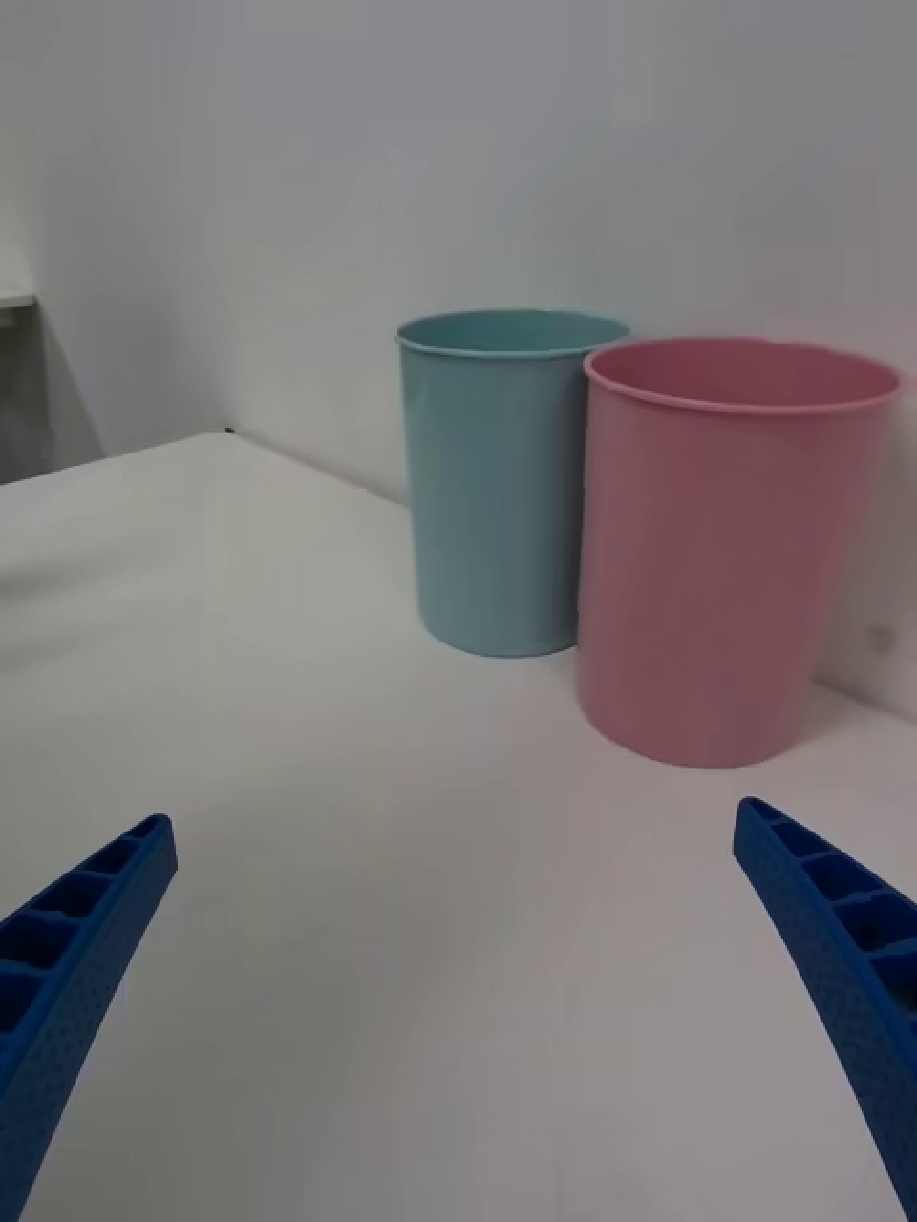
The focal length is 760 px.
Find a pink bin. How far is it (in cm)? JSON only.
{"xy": [721, 516], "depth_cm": 37.1}
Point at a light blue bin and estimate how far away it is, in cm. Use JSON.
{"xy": [495, 426], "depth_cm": 46.7}
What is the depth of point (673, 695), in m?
0.436
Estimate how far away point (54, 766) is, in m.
0.470
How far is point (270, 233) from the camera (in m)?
0.828
